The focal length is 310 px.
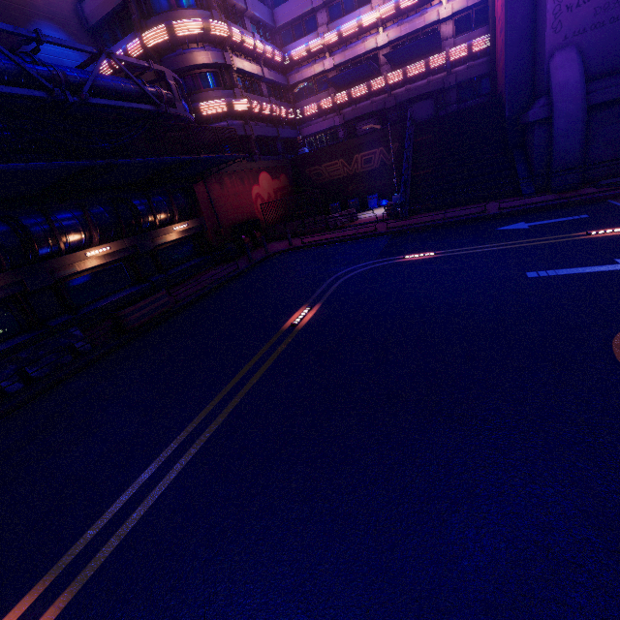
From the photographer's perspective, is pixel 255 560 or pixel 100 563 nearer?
pixel 255 560

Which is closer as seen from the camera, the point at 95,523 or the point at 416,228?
the point at 95,523

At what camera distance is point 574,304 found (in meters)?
6.34

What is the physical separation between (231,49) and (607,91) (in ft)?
79.4

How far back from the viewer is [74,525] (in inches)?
171

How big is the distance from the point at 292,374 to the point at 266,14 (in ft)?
117

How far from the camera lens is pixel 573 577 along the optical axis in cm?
261

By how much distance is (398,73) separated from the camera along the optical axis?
2694 cm

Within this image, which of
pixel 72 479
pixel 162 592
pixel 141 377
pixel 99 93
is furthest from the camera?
pixel 99 93

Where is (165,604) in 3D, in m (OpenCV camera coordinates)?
(-1.48, 3.01, 3.18)

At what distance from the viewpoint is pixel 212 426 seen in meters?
5.59

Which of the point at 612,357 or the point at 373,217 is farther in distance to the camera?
the point at 373,217

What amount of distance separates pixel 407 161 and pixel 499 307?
18018mm

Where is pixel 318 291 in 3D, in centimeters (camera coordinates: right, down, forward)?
(29, -68, 1109)

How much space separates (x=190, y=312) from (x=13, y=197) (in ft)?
23.6

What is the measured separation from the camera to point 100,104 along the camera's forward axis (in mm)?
13117

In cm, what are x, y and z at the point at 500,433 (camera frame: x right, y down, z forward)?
(248, 161, 404)

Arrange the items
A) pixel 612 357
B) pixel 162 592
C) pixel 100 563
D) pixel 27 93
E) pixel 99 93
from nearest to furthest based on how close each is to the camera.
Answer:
pixel 162 592
pixel 100 563
pixel 612 357
pixel 27 93
pixel 99 93

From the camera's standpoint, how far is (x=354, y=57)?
28234mm

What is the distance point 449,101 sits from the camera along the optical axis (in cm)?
2719

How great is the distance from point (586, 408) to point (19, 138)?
64.0 feet

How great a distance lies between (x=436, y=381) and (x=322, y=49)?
3471 centimetres

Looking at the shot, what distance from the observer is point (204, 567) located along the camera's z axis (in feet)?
11.2
